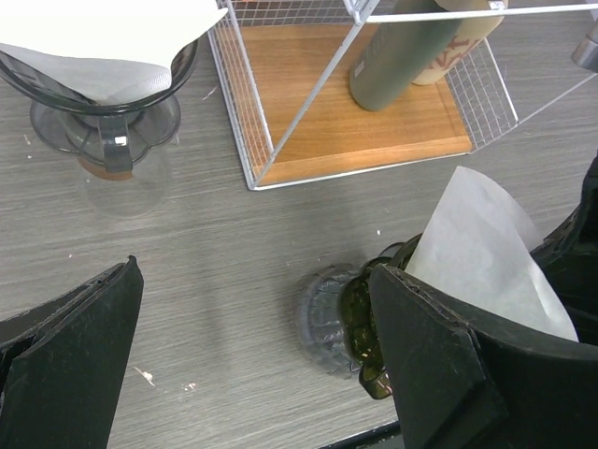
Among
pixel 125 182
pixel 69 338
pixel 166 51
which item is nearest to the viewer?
pixel 69 338

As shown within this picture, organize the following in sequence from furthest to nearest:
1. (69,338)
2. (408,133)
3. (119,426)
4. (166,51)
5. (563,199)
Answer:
(563,199) > (408,133) > (119,426) > (166,51) > (69,338)

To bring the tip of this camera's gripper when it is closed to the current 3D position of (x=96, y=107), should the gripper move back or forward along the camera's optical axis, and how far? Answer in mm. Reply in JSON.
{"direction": "forward", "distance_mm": 31}

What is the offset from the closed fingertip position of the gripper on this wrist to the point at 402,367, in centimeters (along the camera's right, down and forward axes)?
(4.6, 2.3, -2.7)

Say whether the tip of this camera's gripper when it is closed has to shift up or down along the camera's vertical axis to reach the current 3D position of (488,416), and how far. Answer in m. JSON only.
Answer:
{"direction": "down", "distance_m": 0.017}

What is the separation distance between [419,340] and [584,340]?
0.16 meters

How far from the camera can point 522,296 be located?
0.20 m

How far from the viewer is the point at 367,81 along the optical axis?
17.63 inches

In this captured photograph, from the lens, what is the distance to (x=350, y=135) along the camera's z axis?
1.532ft

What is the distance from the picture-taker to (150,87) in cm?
17.9

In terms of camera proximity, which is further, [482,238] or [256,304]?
[256,304]

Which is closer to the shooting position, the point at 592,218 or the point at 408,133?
the point at 592,218

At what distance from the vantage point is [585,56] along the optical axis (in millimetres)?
151

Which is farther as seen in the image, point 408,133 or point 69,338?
point 408,133

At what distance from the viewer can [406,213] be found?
1.573ft

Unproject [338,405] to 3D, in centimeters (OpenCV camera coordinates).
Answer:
(3.8, 17.5, 39.3)

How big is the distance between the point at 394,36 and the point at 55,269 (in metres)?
0.38

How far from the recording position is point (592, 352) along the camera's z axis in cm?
7.2

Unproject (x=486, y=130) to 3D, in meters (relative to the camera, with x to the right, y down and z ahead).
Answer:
(0.248, -0.125, 0.557)

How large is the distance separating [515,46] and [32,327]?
725 millimetres

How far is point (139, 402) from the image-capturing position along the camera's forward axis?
33.4 cm

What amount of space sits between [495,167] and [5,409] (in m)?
0.58

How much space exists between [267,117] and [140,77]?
27.2cm

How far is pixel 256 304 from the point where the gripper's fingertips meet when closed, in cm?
25.1

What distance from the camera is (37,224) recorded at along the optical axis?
1.119ft

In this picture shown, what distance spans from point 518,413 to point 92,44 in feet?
0.60

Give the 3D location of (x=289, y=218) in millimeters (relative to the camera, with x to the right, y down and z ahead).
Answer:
(-11, -6, 426)
